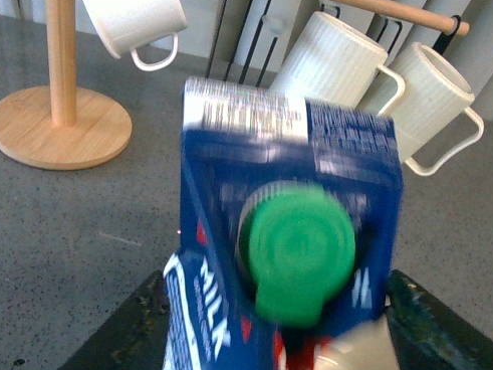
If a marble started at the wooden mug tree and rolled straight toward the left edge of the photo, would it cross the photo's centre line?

No.

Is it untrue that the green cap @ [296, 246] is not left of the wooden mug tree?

No.

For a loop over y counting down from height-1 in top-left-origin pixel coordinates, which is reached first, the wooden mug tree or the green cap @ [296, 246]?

The green cap.

